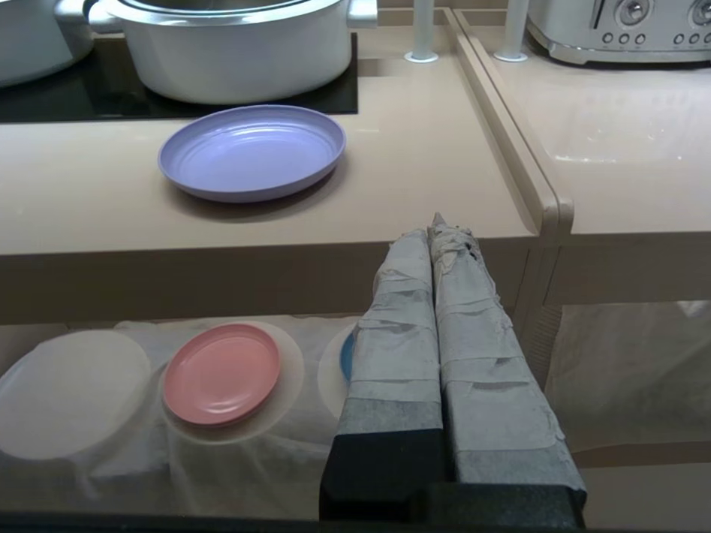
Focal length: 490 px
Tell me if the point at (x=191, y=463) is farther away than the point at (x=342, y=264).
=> Yes
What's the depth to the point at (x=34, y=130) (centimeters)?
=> 63.4 centimeters
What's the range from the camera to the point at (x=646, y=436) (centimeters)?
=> 77.7 centimeters
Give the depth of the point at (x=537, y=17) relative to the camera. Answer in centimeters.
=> 76.8 centimeters
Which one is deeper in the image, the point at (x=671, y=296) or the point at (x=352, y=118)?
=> The point at (x=352, y=118)
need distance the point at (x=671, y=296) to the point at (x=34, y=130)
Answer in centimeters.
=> 76.8 centimeters
